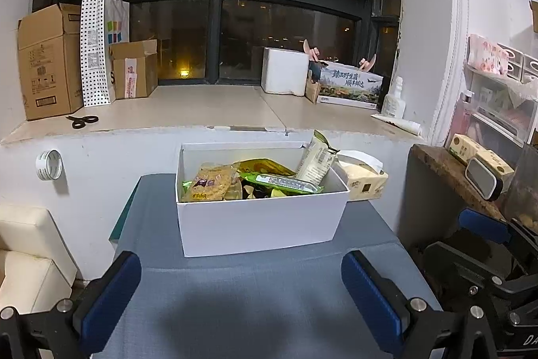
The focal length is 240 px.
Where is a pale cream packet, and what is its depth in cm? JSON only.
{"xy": [317, 157], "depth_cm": 45.1}
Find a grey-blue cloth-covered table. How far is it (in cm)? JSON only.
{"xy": [248, 324], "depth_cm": 30.1}
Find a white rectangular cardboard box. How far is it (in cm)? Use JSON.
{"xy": [260, 221], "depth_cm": 37.6}
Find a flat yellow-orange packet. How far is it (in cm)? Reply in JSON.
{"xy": [208, 182], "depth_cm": 41.1}
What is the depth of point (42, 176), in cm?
48.2
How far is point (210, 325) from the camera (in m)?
0.295
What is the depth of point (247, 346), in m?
0.271
